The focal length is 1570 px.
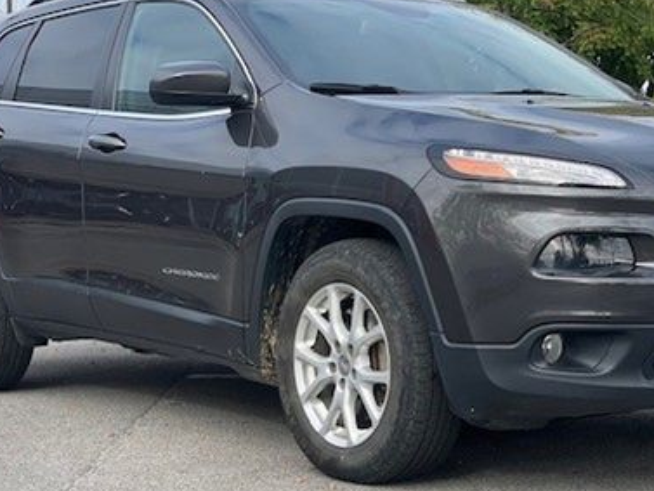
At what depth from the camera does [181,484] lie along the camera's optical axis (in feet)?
17.6

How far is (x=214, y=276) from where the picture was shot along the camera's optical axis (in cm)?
577

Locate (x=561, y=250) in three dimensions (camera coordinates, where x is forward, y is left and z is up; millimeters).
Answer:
(4698, -704, -15)

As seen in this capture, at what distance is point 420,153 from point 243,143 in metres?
0.91

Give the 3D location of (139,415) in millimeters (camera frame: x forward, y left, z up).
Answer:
(6774, 805, -731)

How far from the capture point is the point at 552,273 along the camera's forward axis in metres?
4.68

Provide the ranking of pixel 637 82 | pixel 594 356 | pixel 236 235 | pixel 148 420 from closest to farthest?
pixel 594 356
pixel 236 235
pixel 148 420
pixel 637 82

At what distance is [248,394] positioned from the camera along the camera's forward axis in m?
7.25

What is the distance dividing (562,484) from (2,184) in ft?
10.0

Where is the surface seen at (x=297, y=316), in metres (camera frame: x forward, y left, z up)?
(5.38, 0.10, -0.24)

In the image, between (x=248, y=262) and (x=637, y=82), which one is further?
(x=637, y=82)

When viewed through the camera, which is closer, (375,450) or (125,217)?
(375,450)

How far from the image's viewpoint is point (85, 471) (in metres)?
5.62

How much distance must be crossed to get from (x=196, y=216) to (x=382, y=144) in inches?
39.4

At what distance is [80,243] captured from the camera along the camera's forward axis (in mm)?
6510

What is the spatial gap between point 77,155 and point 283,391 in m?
1.61

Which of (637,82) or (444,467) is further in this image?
(637,82)

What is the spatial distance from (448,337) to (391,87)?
120 centimetres

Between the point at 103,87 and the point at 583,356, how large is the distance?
8.88 ft

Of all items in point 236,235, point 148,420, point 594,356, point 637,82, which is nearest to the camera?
point 594,356

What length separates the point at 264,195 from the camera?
549 cm

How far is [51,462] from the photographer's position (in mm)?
5788

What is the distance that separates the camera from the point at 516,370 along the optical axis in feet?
15.6
